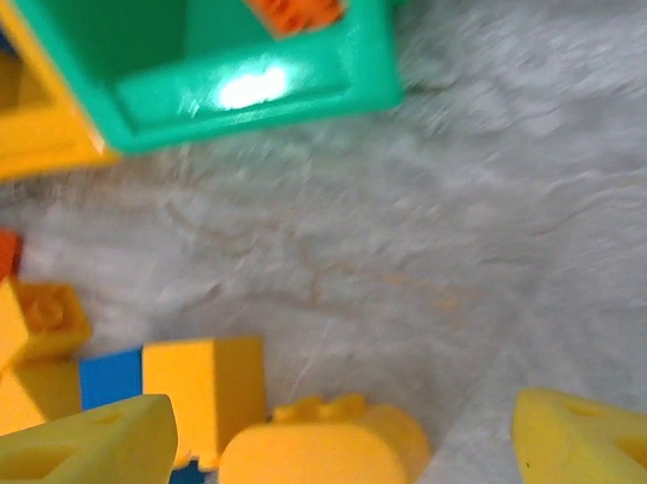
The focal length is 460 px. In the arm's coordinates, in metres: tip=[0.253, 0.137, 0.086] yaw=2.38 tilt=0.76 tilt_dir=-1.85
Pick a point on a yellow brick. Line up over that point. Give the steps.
Yellow brick: at (325, 446)
Where the gripper would land: (427, 381)
Gap right in the picture ≈ -0.024 m
Gap up in the picture ≈ -0.016 m
Picture right, in the arm's axes = (cos(yaw), sin(yaw)) = (cos(2.38), sin(2.38)) = (-0.724, 0.690)
Picture up, in the arm's axes = (-sin(yaw), cos(yaw)) = (-0.690, -0.724)
Move = gap right * picture right + gap up * picture up = -0.024 * (-0.724, 0.690) + (-0.016) * (-0.690, -0.724) = (0.028, -0.005) m
Goal = tip + move = (0.253, 0.137) + (0.028, -0.005) = (0.281, 0.132) m
Distance to move = sqrt(0.028^2 + (-0.005)^2) = 0.028 m
Lined up already (within 0.02 m)? 0.028 >= 0.02, so no
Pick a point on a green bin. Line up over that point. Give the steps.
Green bin: at (255, 86)
Where the gripper would land: (427, 381)
Gap right in the picture ≈ -0.042 m
Gap up in the picture ≈ 0.099 m
Picture right, in the arm's axes = (cos(yaw), sin(yaw)) = (cos(2.38), sin(2.38)) = (-0.724, 0.690)
Picture up, in the arm's axes = (-sin(yaw), cos(yaw)) = (-0.690, -0.724)
Move = gap right * picture right + gap up * picture up = -0.042 * (-0.724, 0.690) + 0.099 * (-0.690, -0.724) = (-0.038, -0.101) m
Goal = tip + move = (0.253, 0.137) + (-0.038, -0.101) = (0.215, 0.036) m
Distance to move = sqrt((-0.038)^2 + (-0.101)^2) = 0.108 m
Lined up already (within 0.02 m)? 0.108 >= 0.02, so no
